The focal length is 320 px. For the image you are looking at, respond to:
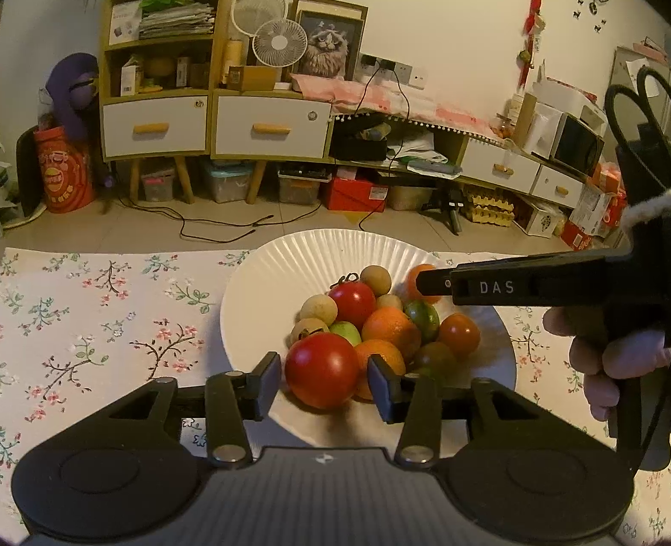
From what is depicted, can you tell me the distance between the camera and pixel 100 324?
0.641 ft

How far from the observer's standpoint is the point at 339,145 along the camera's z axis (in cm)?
100.0

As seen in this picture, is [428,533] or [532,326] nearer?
[428,533]

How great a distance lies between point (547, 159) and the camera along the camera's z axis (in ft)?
3.894

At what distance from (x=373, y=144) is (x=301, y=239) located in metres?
0.865

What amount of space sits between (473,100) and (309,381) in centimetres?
153.2

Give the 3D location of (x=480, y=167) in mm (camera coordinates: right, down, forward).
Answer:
(591, -433, 1151)

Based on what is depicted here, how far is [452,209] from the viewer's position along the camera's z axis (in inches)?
46.86

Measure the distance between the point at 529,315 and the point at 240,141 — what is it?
3.028 ft

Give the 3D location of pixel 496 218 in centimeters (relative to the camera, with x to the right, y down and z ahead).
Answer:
(75.2, -26.0, 134.3)

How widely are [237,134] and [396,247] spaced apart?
0.819 m

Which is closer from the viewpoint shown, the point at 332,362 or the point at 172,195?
the point at 332,362

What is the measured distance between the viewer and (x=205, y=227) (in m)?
0.923

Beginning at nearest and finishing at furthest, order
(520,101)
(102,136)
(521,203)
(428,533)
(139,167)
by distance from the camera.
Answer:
1. (428,533)
2. (102,136)
3. (139,167)
4. (520,101)
5. (521,203)

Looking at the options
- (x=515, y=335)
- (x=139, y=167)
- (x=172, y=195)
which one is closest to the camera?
(x=515, y=335)

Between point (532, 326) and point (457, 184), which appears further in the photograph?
point (457, 184)

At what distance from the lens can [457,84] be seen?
1.178 m

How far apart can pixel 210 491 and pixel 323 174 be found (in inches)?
43.19

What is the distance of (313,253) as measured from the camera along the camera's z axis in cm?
26.2

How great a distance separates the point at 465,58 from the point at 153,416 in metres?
1.572

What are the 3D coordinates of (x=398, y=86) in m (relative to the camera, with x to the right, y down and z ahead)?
(0.238, -0.697, 1.033)

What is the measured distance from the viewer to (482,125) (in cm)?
111.2

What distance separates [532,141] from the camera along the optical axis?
1.151 metres
